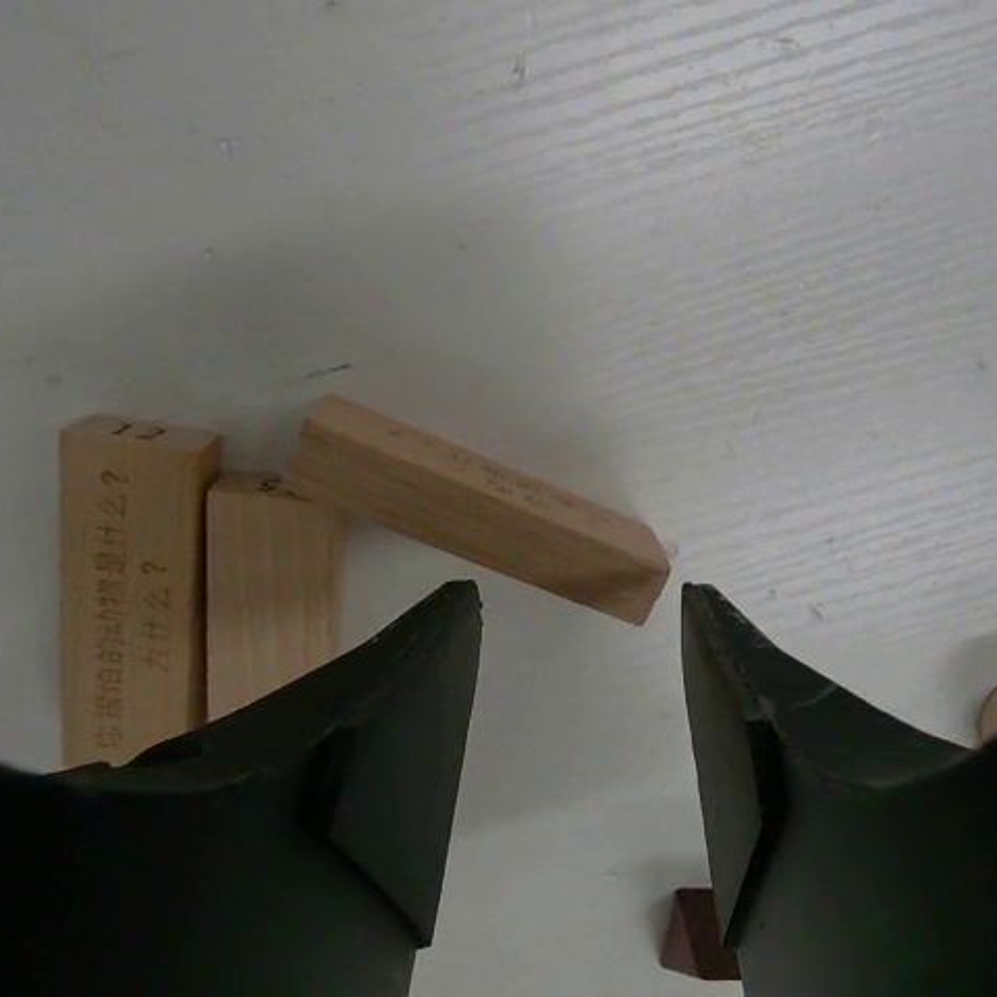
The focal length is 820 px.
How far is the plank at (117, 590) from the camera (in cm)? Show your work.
Real span ~ 2.6 cm
Edge pixels: (63, 590), (202, 590)
Span in the image = 202 - 63 = 139 px
Distance from the camera = focal length * real span / span in the image = 820 * 2.6 / 139 = 15.3 cm
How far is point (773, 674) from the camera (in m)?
0.097
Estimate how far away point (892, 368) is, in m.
0.178
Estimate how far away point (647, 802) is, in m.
0.210
